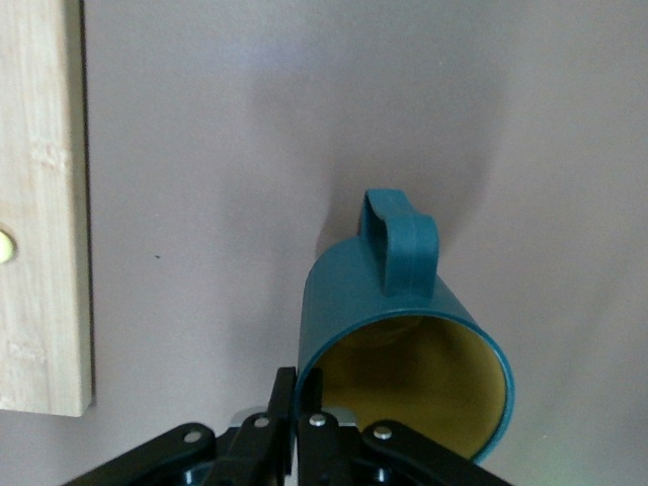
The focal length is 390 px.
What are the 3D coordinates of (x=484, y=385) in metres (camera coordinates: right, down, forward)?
(0.065, 0.057, 0.159)

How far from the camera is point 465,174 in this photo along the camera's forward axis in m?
0.23

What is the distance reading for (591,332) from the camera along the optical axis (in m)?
0.28

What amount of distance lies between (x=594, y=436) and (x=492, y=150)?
0.26 metres

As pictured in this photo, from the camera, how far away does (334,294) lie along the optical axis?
153 millimetres

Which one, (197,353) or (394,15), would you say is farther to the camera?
(197,353)

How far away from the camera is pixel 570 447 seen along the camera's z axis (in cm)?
31.9

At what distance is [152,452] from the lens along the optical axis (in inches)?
4.00

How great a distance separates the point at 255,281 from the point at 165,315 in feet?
0.22

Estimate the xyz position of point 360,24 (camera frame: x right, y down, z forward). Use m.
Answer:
(0.018, -0.112, 0.197)

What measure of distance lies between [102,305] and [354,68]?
0.21 m

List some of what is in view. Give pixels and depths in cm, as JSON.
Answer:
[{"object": "teal cup", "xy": [405, 324], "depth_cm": 22.9}]

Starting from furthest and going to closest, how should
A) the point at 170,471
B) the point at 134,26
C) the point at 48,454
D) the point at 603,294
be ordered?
the point at 48,454 → the point at 603,294 → the point at 134,26 → the point at 170,471

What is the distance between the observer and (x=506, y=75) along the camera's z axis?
0.21 m

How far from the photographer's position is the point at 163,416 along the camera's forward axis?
0.29m

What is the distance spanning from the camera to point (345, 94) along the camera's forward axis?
21.1cm

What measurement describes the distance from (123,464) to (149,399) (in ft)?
0.70

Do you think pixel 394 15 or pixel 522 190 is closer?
pixel 394 15
